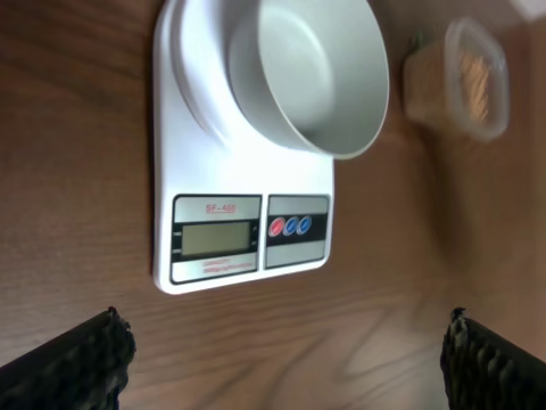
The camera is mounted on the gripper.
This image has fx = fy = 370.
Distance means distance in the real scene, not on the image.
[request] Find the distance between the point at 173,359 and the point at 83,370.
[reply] Approx. 178 millimeters.
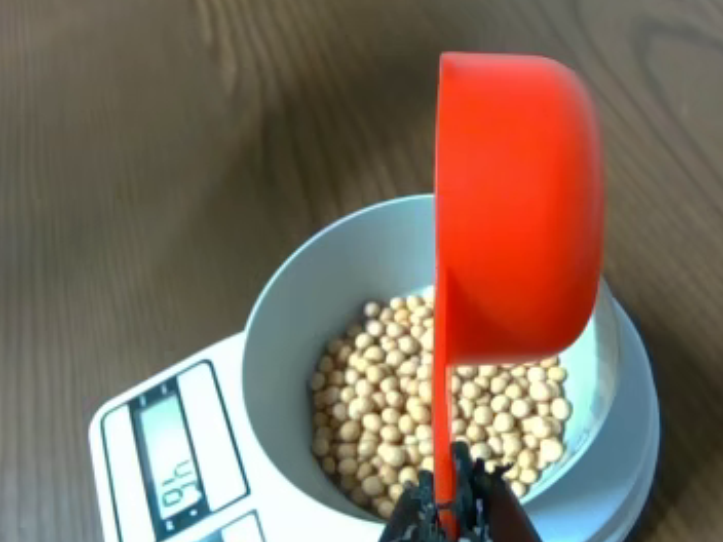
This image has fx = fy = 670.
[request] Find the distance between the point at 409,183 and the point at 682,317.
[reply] Approx. 158 millimeters.
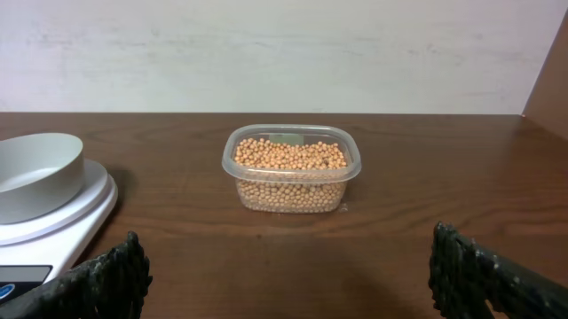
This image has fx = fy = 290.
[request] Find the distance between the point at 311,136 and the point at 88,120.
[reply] Approx. 471 millimeters.
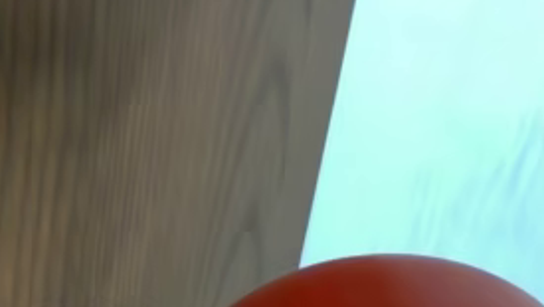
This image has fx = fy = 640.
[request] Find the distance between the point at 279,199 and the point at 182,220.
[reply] Approx. 124 millimeters.
